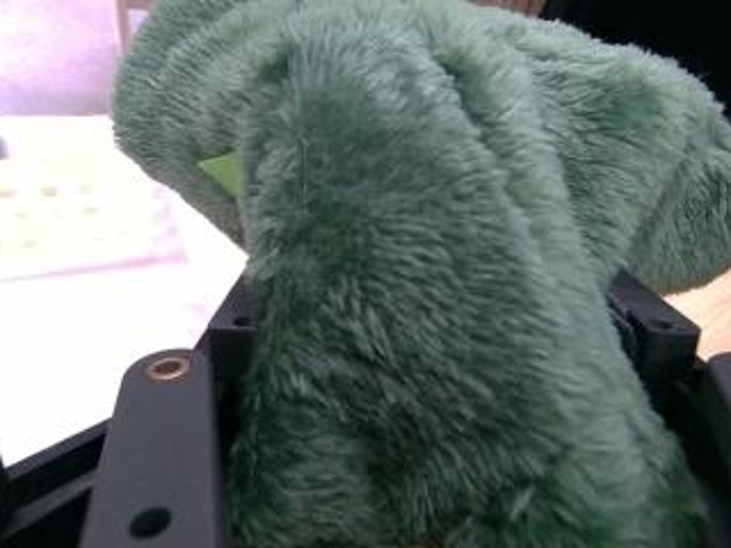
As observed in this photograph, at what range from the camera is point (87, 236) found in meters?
0.263

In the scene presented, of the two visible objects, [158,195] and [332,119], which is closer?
[332,119]

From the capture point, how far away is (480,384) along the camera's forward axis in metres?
0.064

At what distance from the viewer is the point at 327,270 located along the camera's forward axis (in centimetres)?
7.3

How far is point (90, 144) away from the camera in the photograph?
0.775 feet

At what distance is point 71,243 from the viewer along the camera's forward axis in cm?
26.2

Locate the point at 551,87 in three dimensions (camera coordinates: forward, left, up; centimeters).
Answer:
(8.4, -3.2, 3.2)

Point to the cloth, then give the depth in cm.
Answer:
(430,284), 6.8 cm

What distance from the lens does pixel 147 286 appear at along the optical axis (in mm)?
276

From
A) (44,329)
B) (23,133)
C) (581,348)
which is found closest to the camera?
(581,348)

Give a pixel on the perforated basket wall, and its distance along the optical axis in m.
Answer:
(19,215), 0.242 m

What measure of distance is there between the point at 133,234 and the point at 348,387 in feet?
0.790

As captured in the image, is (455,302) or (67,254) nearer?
(455,302)

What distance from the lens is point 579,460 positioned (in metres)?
0.060

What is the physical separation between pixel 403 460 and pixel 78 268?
261 millimetres

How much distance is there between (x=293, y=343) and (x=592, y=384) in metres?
0.041

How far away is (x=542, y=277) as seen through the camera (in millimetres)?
65

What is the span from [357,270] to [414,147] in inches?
0.78

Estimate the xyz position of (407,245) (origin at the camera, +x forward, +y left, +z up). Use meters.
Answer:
(0.069, -0.006, 0.004)
